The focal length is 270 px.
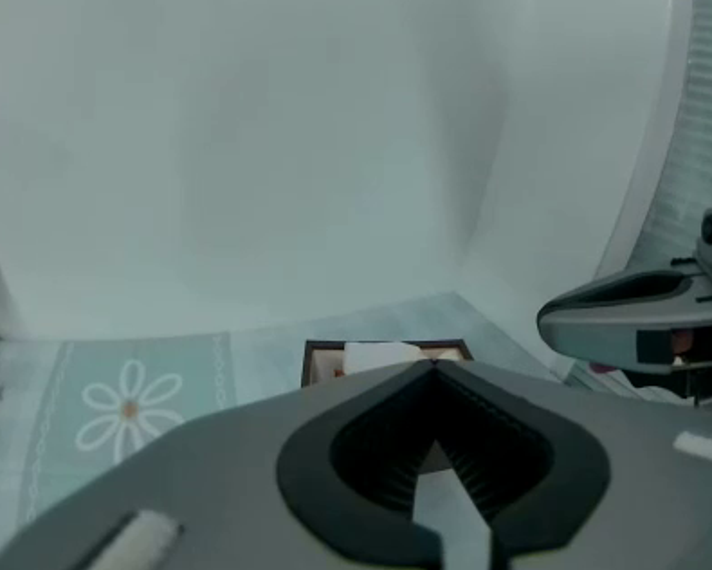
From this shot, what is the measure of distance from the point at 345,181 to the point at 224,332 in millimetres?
303

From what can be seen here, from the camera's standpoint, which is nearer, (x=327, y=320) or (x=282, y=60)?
(x=282, y=60)

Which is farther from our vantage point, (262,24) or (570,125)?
(570,125)

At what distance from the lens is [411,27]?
0.286 m

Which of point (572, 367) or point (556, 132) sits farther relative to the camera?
point (572, 367)

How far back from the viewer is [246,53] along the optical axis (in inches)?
10.22

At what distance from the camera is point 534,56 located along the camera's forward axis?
0.315 meters

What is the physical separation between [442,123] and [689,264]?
409mm

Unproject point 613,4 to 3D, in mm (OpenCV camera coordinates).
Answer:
(369, -437, 153)

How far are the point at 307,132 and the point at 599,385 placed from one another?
605 mm

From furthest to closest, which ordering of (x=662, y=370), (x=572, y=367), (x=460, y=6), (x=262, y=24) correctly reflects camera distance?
(x=572, y=367)
(x=460, y=6)
(x=262, y=24)
(x=662, y=370)

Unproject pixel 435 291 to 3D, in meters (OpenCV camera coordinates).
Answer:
(0.173, 0.017, 0.590)

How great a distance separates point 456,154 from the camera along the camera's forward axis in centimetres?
42.7

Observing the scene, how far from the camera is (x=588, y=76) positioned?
0.791 feet

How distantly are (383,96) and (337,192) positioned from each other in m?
0.157

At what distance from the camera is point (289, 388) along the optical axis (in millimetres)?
377

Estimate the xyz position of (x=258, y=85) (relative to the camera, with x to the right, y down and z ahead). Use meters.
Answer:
(-0.134, -0.232, 0.286)

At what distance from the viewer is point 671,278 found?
0.090m

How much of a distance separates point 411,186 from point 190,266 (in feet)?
1.178

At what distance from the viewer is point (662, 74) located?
142 millimetres

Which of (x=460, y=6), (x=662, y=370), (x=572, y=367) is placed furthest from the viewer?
(x=572, y=367)

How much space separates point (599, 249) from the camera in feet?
0.984

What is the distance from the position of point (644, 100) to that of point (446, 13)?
0.338m
